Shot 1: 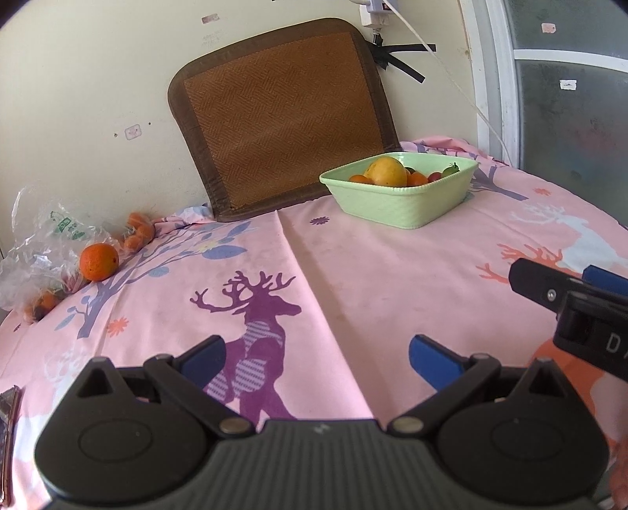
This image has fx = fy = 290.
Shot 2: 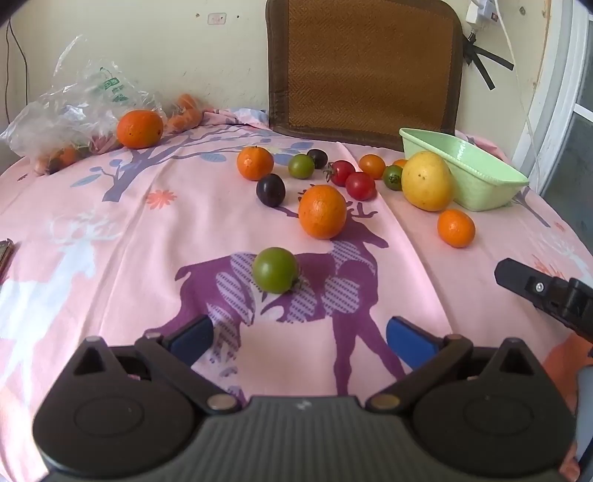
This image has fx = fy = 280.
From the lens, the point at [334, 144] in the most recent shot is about 412 millimetres away.
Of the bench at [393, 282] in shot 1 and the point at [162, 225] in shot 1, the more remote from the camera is the point at [162, 225] in shot 1.
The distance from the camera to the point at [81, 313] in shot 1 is 305 millimetres.
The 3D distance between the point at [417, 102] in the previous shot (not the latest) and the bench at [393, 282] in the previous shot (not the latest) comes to 496 millimetres.
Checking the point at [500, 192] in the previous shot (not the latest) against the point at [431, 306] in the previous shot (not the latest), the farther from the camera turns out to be the point at [500, 192] in the previous shot (not the latest).
